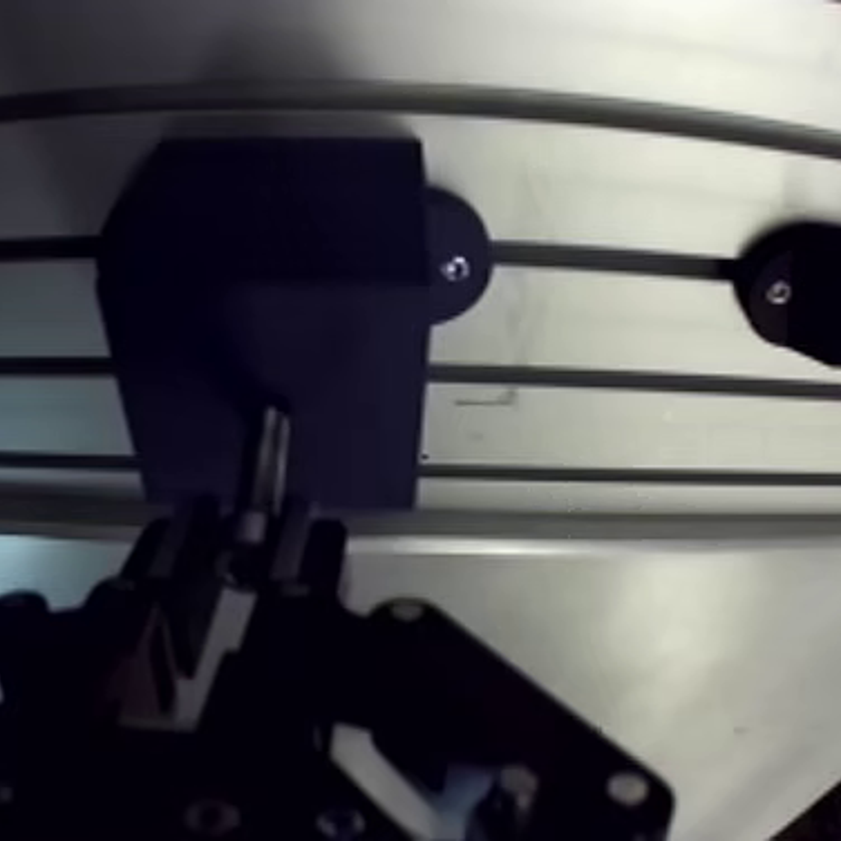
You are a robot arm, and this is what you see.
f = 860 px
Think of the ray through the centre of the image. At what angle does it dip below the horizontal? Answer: 45°
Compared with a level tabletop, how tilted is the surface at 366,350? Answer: 2°
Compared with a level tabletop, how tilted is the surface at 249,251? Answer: 89°
